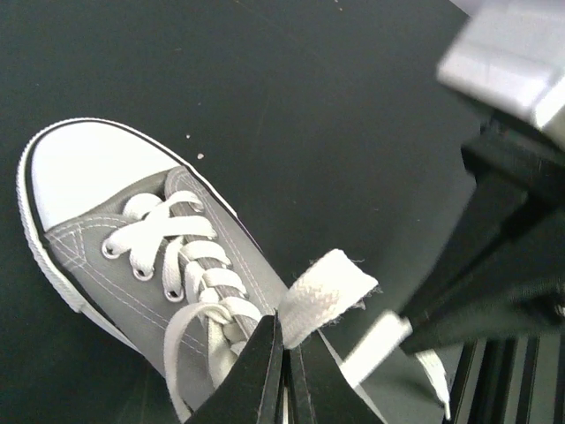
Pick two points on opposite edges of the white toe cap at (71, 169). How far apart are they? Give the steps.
True size ≈ 5.6 cm
Edge pixels: (33, 189), (139, 135)
Size in pixels = √((139 − 33)² + (189 − 135)²) = 119 px
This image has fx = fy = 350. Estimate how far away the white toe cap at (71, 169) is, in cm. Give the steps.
Distance = focal length × true size / size in pixels = 350 × 5.6 / 119 = 16.5 cm
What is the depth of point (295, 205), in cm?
24.5
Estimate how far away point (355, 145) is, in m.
0.296
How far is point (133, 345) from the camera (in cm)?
15.5
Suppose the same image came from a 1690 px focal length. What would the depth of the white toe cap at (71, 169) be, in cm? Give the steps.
Distance = focal length × true size / size in pixels = 1690 × 5.6 / 119 = 79.5 cm
